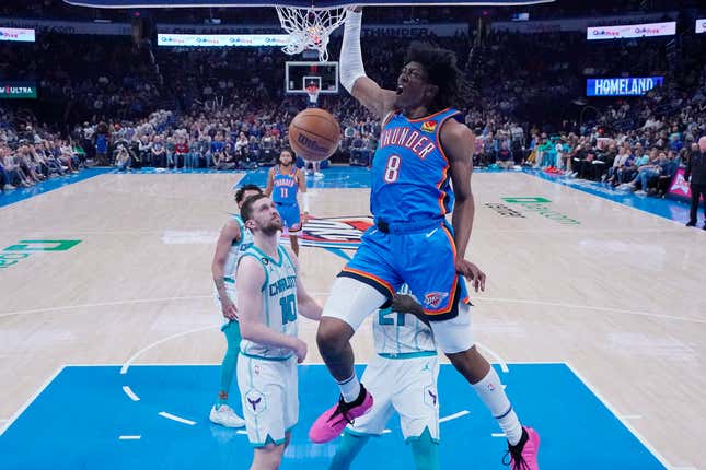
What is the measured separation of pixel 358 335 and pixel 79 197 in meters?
11.4

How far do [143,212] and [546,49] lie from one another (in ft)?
79.2

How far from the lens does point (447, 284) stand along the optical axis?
3.19m

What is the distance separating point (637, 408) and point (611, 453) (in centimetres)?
76

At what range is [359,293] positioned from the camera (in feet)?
10.4

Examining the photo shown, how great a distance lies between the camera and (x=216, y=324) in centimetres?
637

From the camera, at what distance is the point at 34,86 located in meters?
28.0

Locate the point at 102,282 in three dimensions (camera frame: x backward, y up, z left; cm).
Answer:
(-799, -54, 284)

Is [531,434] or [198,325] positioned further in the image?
[198,325]

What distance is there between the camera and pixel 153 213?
13242 mm

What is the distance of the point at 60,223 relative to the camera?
12023mm

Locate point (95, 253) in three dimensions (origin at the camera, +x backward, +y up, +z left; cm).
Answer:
(-966, -25, 352)

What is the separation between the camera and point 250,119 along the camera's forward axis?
26.4m

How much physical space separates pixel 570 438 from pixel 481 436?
0.52 metres

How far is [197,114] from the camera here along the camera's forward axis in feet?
95.9

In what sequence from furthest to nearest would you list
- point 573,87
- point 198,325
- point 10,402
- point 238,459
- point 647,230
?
1. point 573,87
2. point 647,230
3. point 198,325
4. point 10,402
5. point 238,459

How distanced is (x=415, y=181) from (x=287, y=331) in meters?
0.93

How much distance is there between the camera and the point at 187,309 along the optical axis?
6.82 m

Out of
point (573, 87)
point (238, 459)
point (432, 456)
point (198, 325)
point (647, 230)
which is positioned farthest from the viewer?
point (573, 87)

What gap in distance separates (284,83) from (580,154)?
50.9 feet

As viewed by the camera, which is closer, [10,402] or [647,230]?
[10,402]

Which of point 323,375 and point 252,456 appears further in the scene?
point 323,375

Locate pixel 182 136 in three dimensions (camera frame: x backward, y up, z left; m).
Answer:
(-23.70, 3.33, 5.73)
